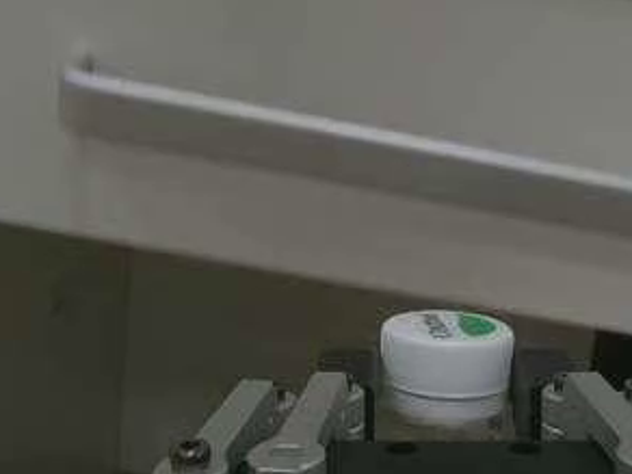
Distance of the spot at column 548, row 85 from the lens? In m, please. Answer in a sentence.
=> The spot at column 548, row 85 appears at a camera distance of 0.270 m.
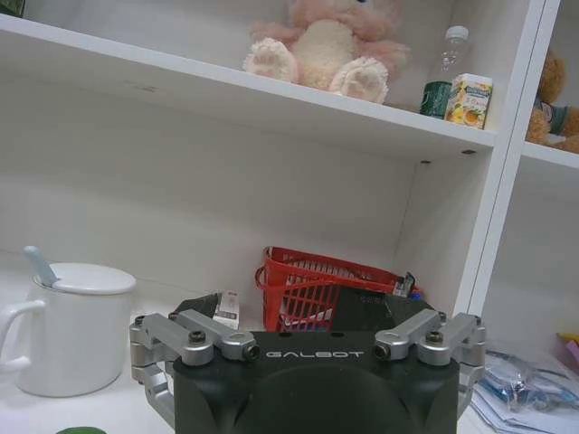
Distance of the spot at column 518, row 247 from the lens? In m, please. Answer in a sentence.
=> The spot at column 518, row 247 appears at a camera distance of 0.706 m.
